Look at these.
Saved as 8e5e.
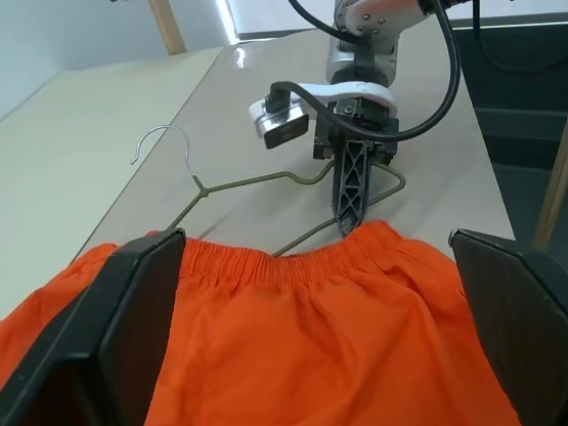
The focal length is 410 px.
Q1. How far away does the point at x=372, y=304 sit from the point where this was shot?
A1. roughly 27.3cm

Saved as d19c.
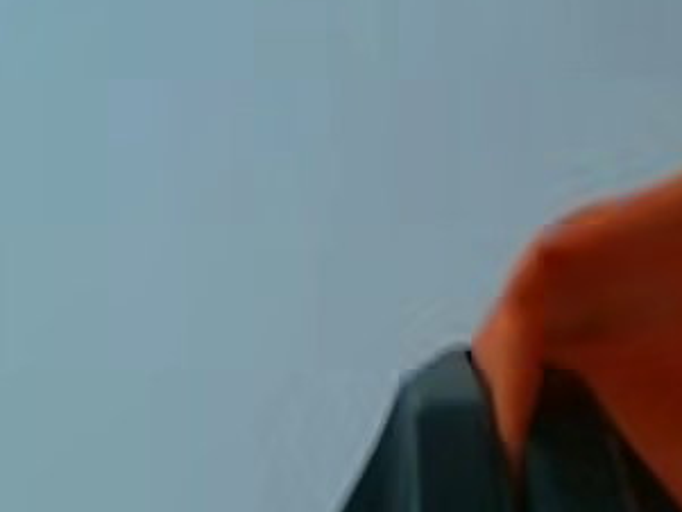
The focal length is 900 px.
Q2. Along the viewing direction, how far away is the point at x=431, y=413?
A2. roughly 7.3cm

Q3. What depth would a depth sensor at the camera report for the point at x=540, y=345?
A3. roughly 7.7cm

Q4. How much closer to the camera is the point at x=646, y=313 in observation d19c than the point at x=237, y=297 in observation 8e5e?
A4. 21.8cm

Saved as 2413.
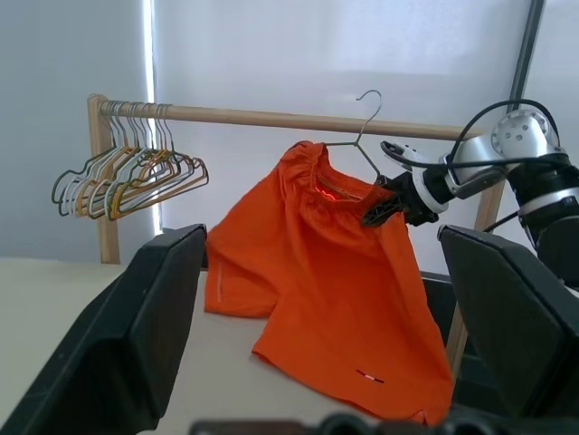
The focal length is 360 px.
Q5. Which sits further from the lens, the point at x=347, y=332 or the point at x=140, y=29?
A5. the point at x=140, y=29

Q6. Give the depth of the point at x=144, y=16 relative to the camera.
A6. roughly 107.0cm

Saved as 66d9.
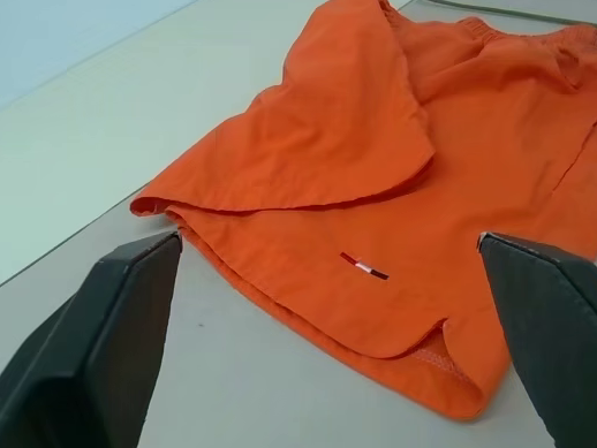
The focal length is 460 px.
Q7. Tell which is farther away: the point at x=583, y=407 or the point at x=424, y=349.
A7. the point at x=424, y=349

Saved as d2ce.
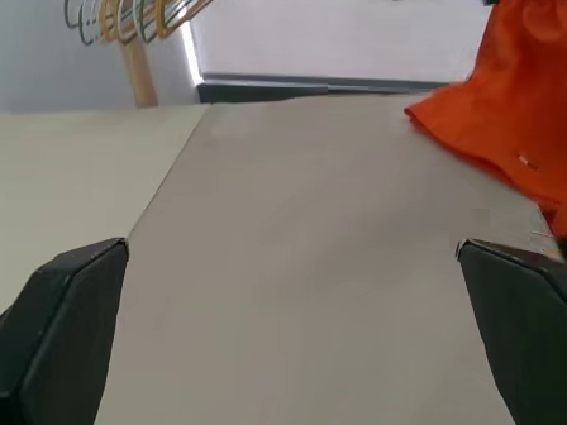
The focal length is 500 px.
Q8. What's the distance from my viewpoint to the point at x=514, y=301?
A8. roughly 8.8cm

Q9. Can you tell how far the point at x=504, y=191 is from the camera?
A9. roughly 49.5cm

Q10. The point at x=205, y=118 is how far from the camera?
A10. roughly 75.4cm

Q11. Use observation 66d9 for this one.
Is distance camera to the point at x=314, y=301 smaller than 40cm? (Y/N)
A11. Y

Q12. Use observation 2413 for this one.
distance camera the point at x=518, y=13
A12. roughly 86.4cm

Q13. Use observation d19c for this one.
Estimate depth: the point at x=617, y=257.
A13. roughly 7.7cm

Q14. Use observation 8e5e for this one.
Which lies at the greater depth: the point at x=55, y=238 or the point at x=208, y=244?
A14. the point at x=55, y=238

